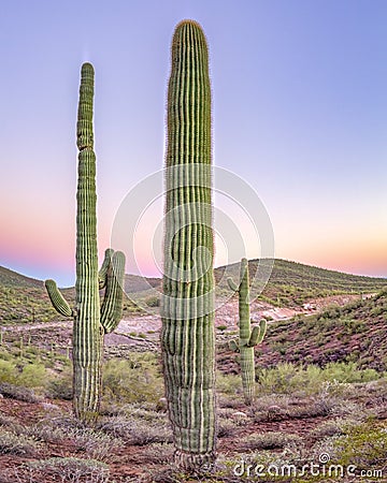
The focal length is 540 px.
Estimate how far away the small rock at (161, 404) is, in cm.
1108.2
